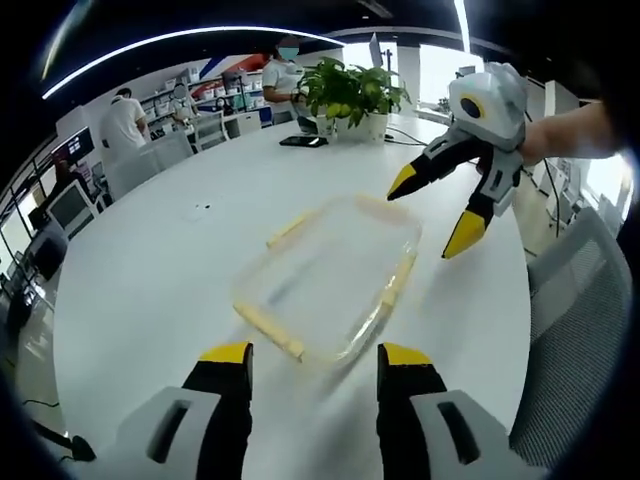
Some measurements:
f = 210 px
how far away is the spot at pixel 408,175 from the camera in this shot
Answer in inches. 8.2 in
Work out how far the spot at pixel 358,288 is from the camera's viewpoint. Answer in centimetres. 23.1 cm
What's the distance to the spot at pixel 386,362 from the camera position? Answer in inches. 3.2 in
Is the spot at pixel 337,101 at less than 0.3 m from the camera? No
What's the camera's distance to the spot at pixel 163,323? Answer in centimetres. 19.8 cm
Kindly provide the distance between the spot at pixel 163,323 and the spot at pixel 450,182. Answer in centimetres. 62.8 cm
